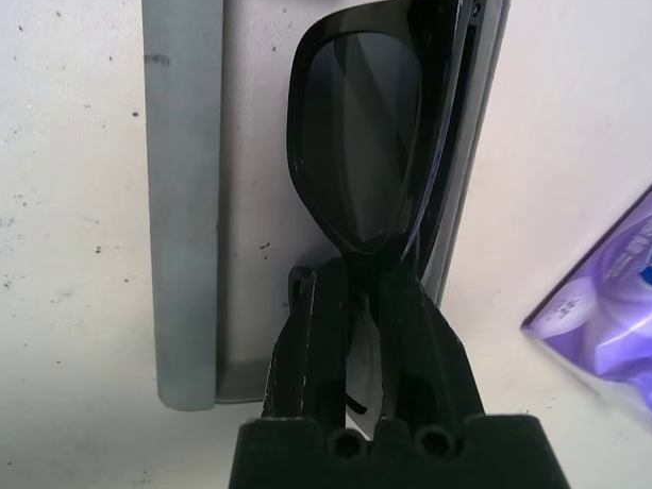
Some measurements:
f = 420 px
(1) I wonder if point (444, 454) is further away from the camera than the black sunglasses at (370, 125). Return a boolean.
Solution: false
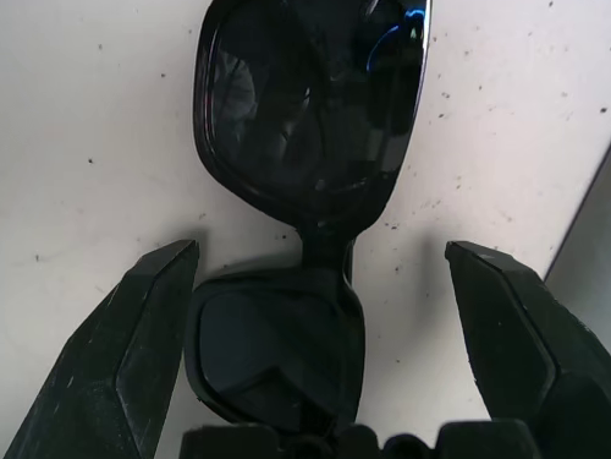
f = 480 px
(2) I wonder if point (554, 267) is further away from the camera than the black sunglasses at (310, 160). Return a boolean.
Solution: true
